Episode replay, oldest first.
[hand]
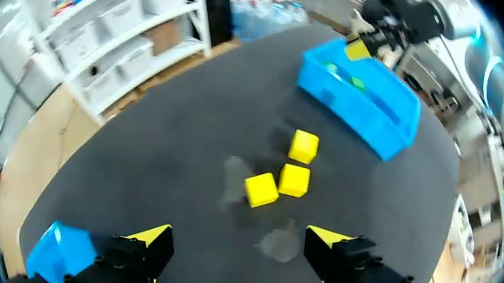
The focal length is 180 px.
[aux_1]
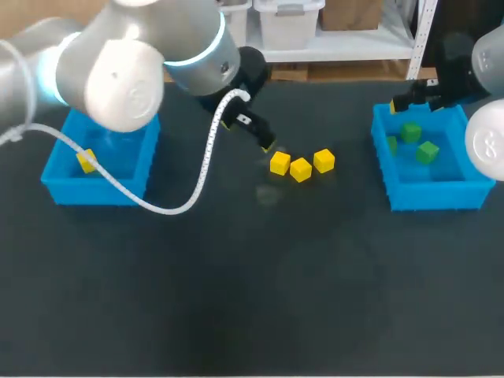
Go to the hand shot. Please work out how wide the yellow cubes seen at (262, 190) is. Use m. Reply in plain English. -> 0.034 m
